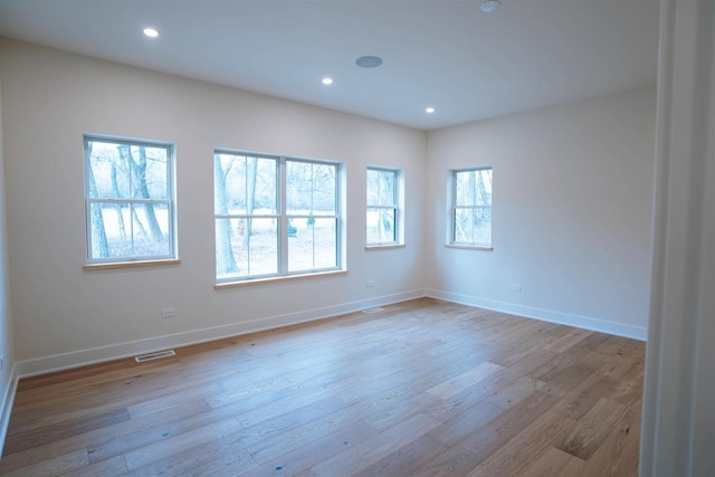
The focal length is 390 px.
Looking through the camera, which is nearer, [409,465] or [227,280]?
[409,465]

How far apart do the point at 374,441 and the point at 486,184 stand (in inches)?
167

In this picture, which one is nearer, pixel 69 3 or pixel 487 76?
pixel 69 3

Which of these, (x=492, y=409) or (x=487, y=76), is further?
(x=487, y=76)

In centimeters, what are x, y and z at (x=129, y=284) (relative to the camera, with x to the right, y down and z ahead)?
(-215, 43, 362)

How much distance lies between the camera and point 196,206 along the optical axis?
157 inches

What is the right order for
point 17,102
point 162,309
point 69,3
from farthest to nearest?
point 162,309 > point 17,102 > point 69,3

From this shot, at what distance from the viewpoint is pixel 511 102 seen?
15.3ft

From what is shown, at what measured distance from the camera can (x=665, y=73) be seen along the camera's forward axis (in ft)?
1.33

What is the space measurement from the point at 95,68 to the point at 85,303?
2079 millimetres

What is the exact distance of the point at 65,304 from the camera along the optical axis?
3.33 metres

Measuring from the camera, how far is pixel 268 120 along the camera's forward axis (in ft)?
14.6

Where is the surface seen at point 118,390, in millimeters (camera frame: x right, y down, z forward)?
(-1842, 1174, 2975)

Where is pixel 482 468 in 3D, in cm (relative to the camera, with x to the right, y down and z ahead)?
(68, 125, 209)

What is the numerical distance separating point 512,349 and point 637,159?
2462 mm

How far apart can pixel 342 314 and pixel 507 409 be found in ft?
9.13

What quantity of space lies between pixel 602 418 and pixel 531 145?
345 cm

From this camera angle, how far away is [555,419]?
2.58m

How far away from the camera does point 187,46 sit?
10.5 ft

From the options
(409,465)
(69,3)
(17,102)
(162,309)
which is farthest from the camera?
(162,309)

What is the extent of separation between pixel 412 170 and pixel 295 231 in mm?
2284

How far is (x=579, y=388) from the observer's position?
9.96ft

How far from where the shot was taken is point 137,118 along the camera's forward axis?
3613 millimetres
